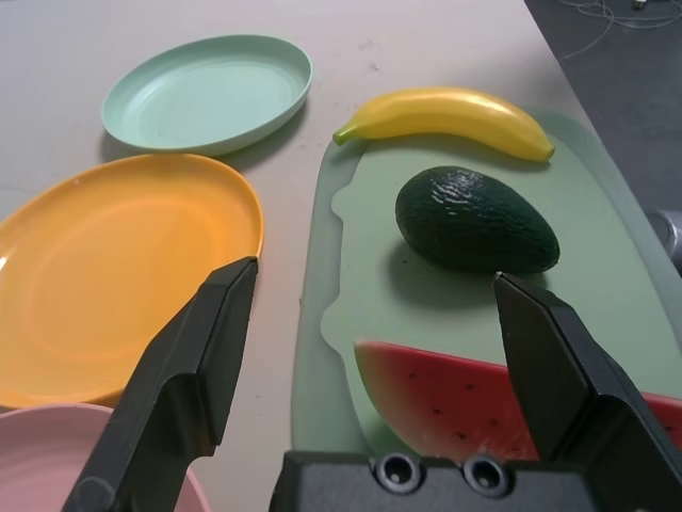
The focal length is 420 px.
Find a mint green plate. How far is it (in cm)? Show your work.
Location: (209, 96)
Edge pixels: (103, 124), (311, 72)
Size in pixels = sqrt((311 - 103)**2 + (124 - 72)**2) = 214 px
Physical size ~ 19.7 cm
Distance from the camera = focal length * physical size / size in pixels = 420 * 19.7 / 214 = 38.7 cm
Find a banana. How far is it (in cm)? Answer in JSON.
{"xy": [453, 111], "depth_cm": 32.2}
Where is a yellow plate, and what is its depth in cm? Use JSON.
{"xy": [104, 255], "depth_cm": 30.3}
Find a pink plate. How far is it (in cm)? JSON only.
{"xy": [48, 442], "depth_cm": 21.6}
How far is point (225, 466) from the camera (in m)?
0.212
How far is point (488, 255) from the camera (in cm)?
23.4
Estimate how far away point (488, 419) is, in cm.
15.3
